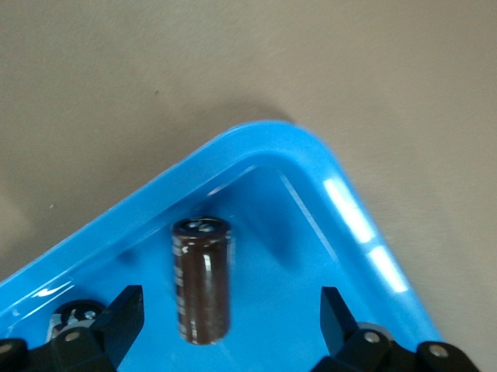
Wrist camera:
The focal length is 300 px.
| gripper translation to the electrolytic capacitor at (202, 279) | left 13 millimetres; up 21 millimetres; back 20 millimetres |
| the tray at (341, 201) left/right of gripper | right |
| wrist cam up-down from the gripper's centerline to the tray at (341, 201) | up 60 millimetres |
